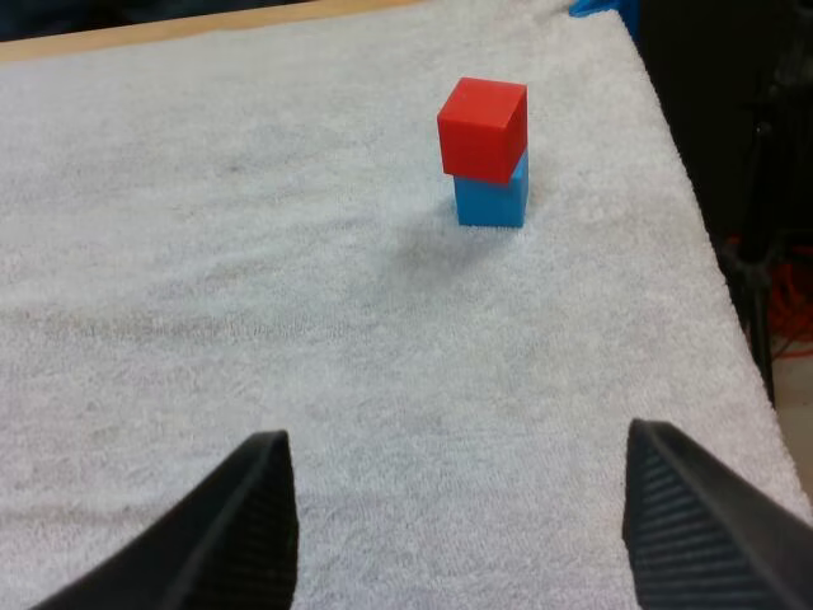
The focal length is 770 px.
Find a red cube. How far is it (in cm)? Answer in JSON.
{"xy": [484, 115], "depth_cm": 41.9}
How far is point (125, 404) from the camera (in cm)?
41.4
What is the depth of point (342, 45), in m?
0.637
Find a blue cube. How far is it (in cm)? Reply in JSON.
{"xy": [487, 203], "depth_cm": 46.1}
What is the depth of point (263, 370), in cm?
41.8
